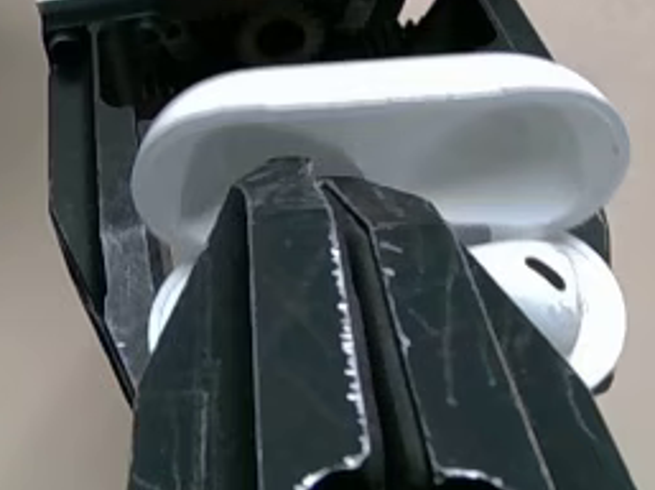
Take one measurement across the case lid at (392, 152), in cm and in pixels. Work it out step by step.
Physical size ≈ 5.5 cm
Edges: (134, 167), (628, 139)
Size in pixels = √((628 − 134)² + (167 − 139)²) = 495 px
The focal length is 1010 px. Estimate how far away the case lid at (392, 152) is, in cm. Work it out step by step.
Distance from the camera = focal length × physical size ÷ size in pixels = 1010 × 5.5 ÷ 495 = 11.2 cm
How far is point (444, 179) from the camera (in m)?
0.112
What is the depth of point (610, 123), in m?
0.110
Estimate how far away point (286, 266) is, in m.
0.071
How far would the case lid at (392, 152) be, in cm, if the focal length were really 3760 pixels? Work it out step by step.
Distance from the camera = focal length × physical size ÷ size in pixels = 3760 × 5.5 ÷ 495 = 41.8 cm
